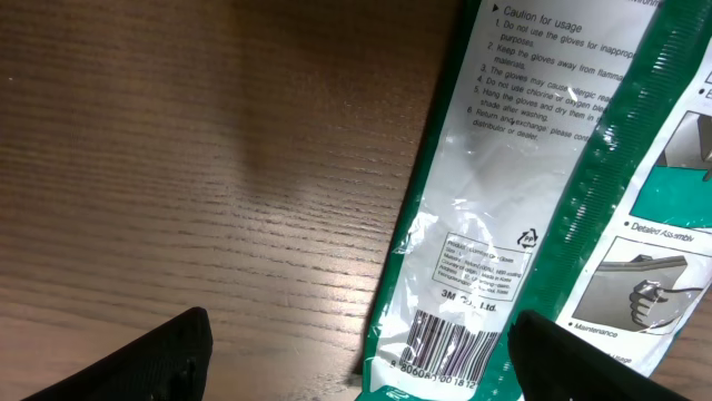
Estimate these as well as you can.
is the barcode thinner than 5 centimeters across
yes
